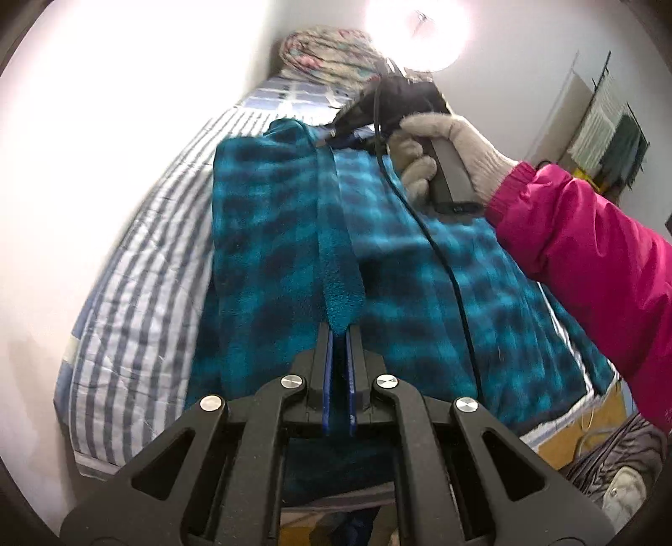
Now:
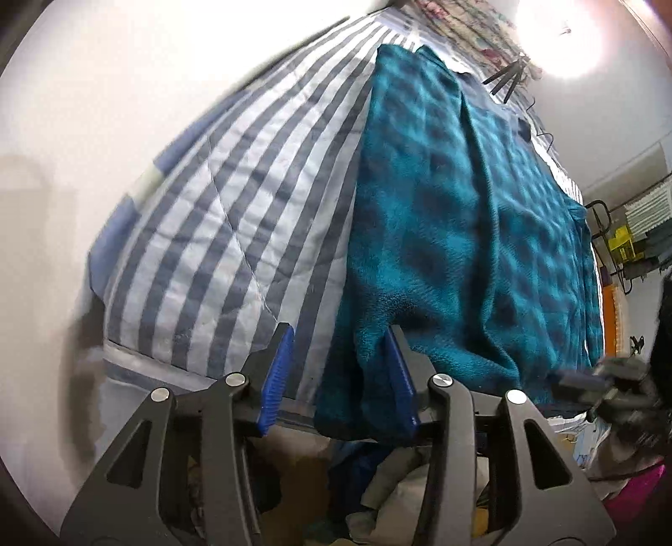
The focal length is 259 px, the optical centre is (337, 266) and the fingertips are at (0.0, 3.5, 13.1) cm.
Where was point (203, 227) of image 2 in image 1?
[102, 377]
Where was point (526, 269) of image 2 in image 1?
[416, 307]
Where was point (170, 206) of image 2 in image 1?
[82, 366]
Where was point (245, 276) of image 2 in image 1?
[131, 404]
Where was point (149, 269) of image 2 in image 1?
[82, 407]
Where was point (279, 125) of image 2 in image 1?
[135, 282]
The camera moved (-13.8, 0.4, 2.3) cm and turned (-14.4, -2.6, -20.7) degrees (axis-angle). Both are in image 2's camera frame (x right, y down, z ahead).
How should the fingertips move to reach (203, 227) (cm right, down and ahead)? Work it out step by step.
Same point in image 1: (102, 377)
Lens distortion: too large to triangulate
Depth ≈ 13.9 cm
Right of the camera ≈ -8.0 cm
Down from the camera ≈ -2.3 cm
From the fingertips = (right, down, depth) - fingertips = (-8.0, -2.3, 13.9) - (0.0, 3.5, 13.1) = (-8.0, -5.8, 0.8) cm
If I closed now, would that point be between the fingertips? no
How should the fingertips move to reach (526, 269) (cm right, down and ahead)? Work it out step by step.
Same point in image 1: (416, 307)
Lens distortion: too large to triangulate
Depth ≈ 24.5 cm
Right of the camera ≈ 22.1 cm
Down from the camera ≈ 0.3 cm
From the fingertips = (right, down, depth) - fingertips = (22.1, 0.3, 24.5) - (0.0, 3.5, 13.1) = (22.1, -3.2, 11.4) cm
If I closed now, would that point be between the fingertips? no
